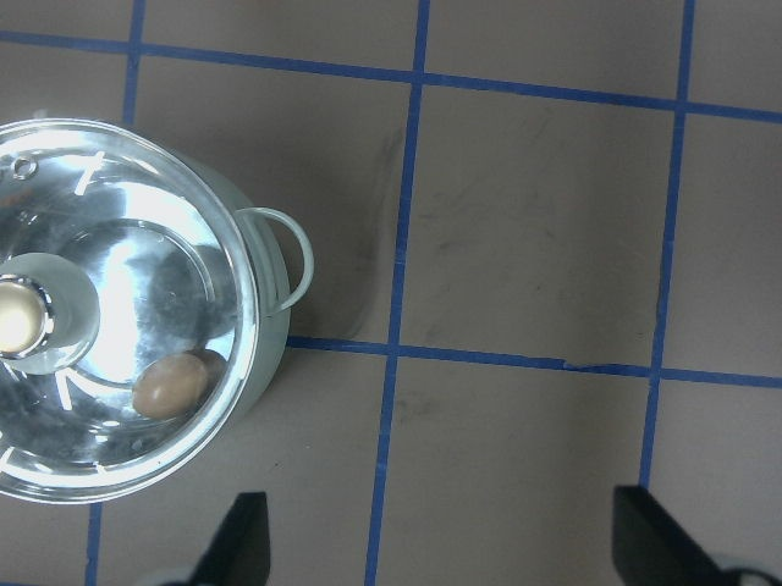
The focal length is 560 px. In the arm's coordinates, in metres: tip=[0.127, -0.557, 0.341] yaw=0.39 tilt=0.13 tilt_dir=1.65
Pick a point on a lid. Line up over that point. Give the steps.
Lid: pixel (93, 195)
Spot straight below the gripper: (394, 369)
Gap right in the picture ≈ -0.222 m
Gap up in the picture ≈ 0.140 m
Picture right, in the arm's axes = (cos(yaw), sin(yaw)) = (cos(0.39), sin(0.39)) = (0.925, 0.380)
Picture up, in the arm's axes = (-sin(yaw), cos(yaw)) = (-0.380, 0.925)
Move = gap right * picture right + gap up * picture up = -0.222 * (0.925, 0.380) + 0.140 * (-0.380, 0.925) = (-0.259, 0.045) m
Goal = tip + move = (0.127, -0.557) + (-0.259, 0.045) = (-0.132, -0.512) m
Length of the move = sqrt((-0.259)^2 + 0.045^2) = 0.263 m
Lined up before moving (within 0.02 m)? 0.263 >= 0.02, so no
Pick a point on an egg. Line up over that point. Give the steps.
Egg: pixel (172, 385)
Spot straight below the gripper: (394, 369)
Gap right in the picture ≈ -0.162 m
Gap up in the picture ≈ 0.002 m
Picture right, in the arm's axes = (cos(yaw), sin(yaw)) = (cos(0.39), sin(0.39)) = (0.925, 0.380)
Picture up, in the arm's axes = (-sin(yaw), cos(yaw)) = (-0.380, 0.925)
Move = gap right * picture right + gap up * picture up = -0.162 * (0.925, 0.380) + 0.002 * (-0.380, 0.925) = (-0.151, -0.060) m
Goal = tip + move = (0.127, -0.557) + (-0.151, -0.060) = (-0.024, -0.617) m
Length of the move = sqrt((-0.151)^2 + (-0.060)^2) = 0.162 m
Lined up before moving (within 0.02 m)? 0.162 >= 0.02, so no
